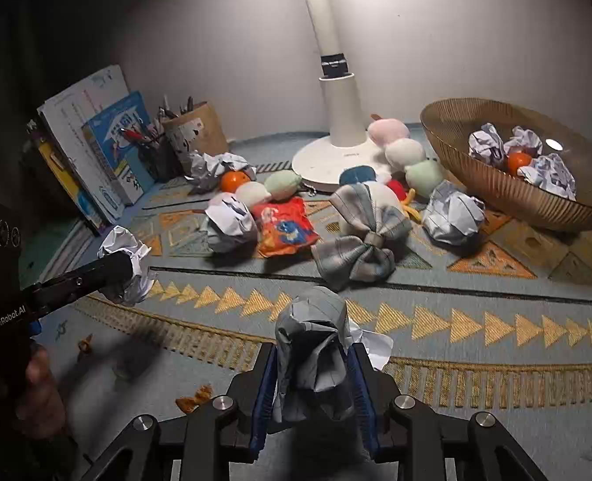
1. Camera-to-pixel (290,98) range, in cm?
40.8 centimeters
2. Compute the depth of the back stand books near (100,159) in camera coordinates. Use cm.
40.9 centimeters
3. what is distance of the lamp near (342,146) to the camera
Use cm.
35.5 centimeters
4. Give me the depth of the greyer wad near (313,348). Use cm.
9.6 centimeters
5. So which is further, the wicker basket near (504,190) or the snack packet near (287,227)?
The snack packet
